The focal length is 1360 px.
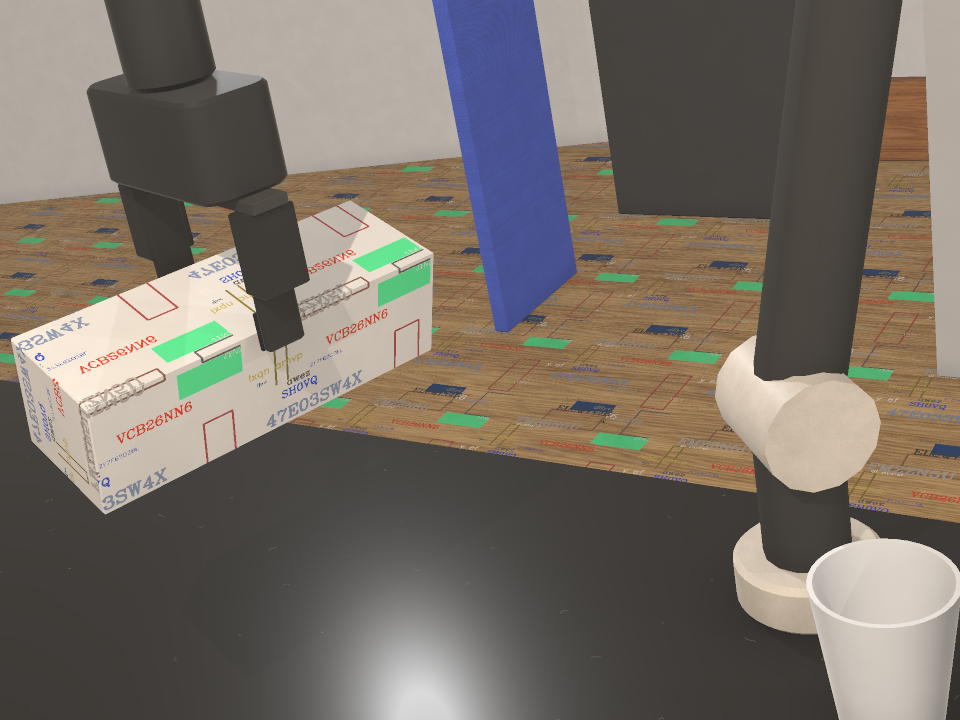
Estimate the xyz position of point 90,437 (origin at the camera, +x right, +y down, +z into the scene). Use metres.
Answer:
(-0.182, 0.036, 0.636)

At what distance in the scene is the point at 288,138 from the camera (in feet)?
14.902

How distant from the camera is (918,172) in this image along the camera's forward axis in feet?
11.717

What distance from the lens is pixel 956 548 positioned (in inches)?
35.04

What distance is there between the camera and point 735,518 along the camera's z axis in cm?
96.7

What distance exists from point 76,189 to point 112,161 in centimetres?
434.0

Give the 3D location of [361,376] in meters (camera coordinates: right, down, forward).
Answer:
(-0.065, 0.009, 0.752)

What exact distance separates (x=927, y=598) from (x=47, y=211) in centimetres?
439.7

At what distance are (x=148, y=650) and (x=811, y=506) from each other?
1.525 ft

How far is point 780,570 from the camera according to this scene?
2.770ft

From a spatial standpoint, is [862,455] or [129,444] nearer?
[129,444]

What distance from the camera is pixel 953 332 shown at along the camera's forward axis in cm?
253.1

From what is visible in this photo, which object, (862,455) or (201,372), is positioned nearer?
(201,372)

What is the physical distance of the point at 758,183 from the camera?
3.430 meters

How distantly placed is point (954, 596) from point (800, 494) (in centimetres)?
13.5

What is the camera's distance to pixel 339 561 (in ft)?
3.309

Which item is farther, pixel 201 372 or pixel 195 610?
pixel 195 610
